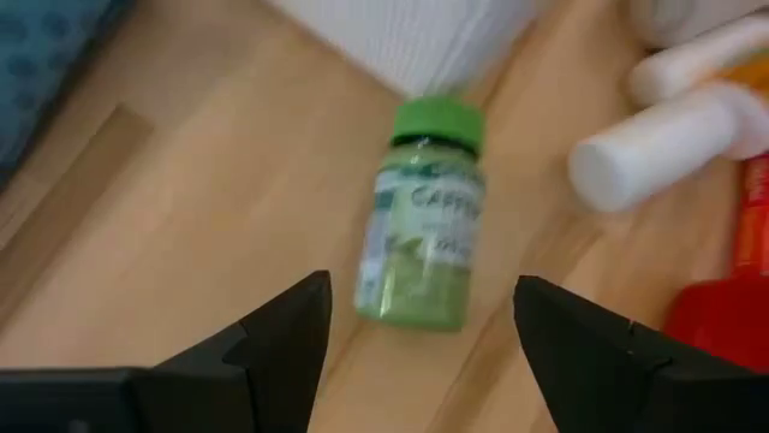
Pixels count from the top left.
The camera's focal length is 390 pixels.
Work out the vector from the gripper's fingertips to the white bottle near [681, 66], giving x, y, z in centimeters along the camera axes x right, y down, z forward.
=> [15.5, -10.5, 10.6]
